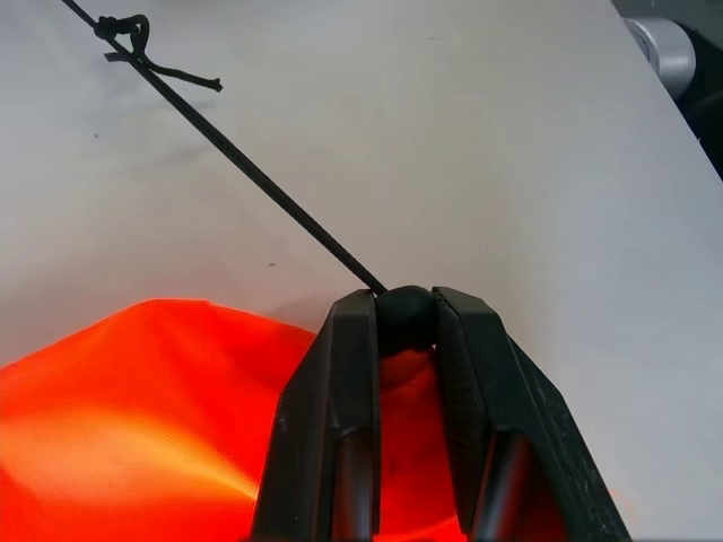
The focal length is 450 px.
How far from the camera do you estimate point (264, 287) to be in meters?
0.123

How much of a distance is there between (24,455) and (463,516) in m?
0.091

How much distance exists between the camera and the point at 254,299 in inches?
4.75

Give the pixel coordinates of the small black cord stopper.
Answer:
(406, 317)

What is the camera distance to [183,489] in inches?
3.55

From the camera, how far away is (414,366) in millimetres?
92

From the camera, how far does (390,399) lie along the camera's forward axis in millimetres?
91

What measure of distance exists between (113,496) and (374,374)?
0.066m

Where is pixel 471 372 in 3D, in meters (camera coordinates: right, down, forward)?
(0.017, 0.015, 0.067)

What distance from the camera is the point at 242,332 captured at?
0.104m

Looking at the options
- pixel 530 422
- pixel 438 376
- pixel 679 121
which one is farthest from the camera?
pixel 679 121

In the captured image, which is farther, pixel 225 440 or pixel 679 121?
pixel 679 121

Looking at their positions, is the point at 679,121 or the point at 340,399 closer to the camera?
the point at 340,399

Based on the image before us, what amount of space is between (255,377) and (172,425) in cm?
1.9

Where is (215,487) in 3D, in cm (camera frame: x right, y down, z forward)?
(-2.9, 4.3, 9.0)

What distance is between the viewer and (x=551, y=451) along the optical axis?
5.8 cm

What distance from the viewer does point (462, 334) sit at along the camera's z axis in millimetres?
74
